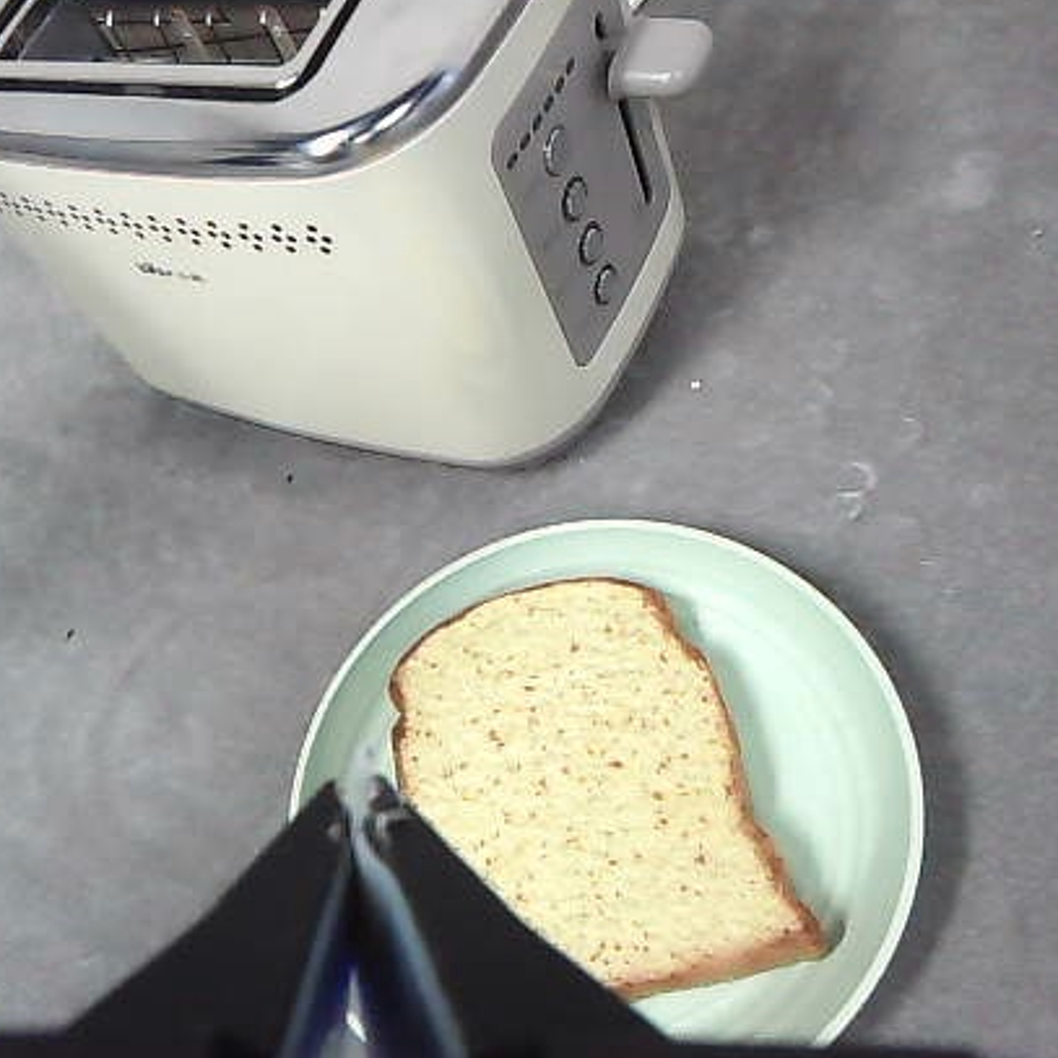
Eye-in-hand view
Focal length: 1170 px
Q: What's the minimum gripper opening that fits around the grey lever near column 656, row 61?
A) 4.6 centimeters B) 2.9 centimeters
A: B
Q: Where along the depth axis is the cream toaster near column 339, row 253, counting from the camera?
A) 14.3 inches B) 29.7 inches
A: A
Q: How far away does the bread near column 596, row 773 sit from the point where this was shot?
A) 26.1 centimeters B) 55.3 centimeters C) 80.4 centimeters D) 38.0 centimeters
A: D
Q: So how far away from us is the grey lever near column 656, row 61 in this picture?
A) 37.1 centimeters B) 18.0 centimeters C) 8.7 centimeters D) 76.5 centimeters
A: A
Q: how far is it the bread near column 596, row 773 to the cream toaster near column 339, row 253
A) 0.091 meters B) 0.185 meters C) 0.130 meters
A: B
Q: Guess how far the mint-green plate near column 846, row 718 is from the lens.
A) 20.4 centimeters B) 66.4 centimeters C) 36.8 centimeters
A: C
